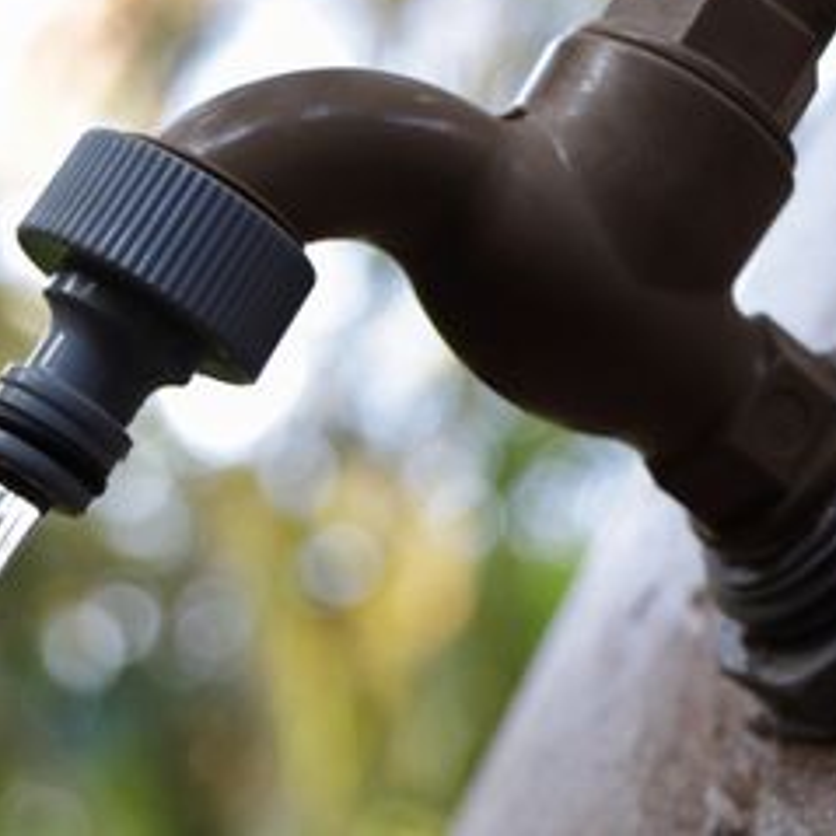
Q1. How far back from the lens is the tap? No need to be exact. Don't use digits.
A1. sixteen inches

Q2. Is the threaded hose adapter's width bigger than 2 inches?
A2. no

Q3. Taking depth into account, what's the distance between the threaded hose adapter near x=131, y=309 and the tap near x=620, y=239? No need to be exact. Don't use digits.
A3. three inches

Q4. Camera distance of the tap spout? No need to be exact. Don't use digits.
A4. sixteen inches

